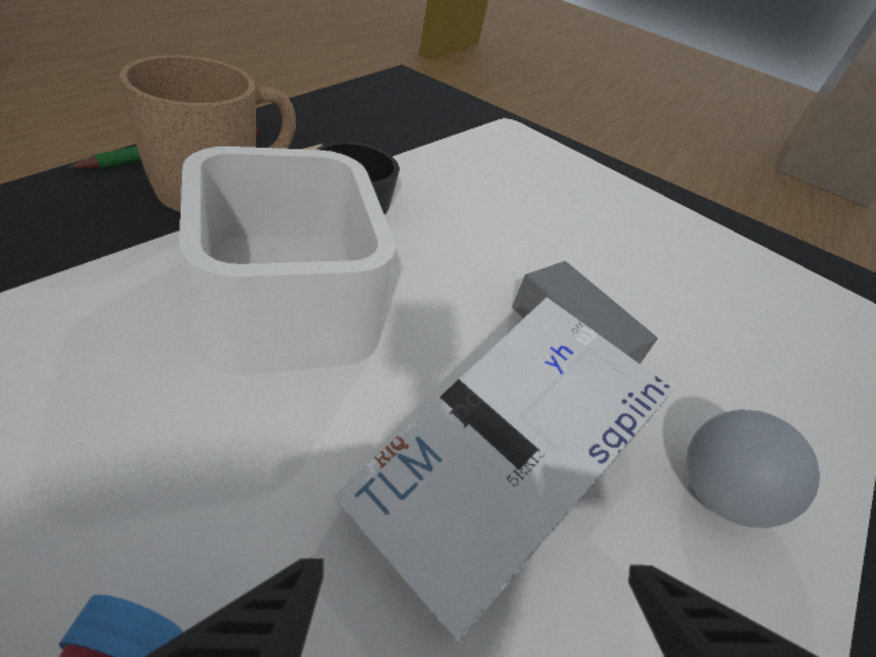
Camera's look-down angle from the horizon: 43°
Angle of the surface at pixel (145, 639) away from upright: 50°
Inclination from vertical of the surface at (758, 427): 68°
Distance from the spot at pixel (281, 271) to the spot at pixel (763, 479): 24 cm
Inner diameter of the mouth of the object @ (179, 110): 7 cm
